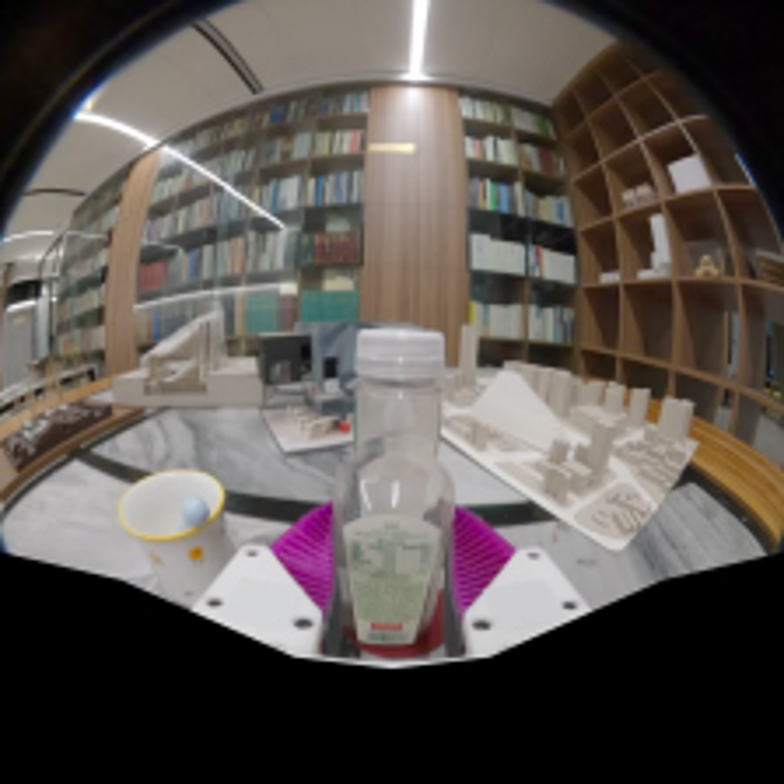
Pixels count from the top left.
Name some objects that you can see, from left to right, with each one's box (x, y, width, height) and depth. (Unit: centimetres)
1. white architectural model: [112, 312, 150, 94], 69.6 cm
2. white cup: [119, 469, 115, 140], 15.0 cm
3. wooden bookshelf: [133, 84, 238, 270], 191.0 cm
4. light blue ball: [182, 497, 28, 31], 15.1 cm
5. white architectural model: [262, 406, 92, 49], 57.5 cm
6. white architectural model: [441, 326, 42, 84], 95.9 cm
7. white architectural model: [444, 364, 252, 186], 37.4 cm
8. wooden bookshelf: [458, 91, 154, 277], 206.6 cm

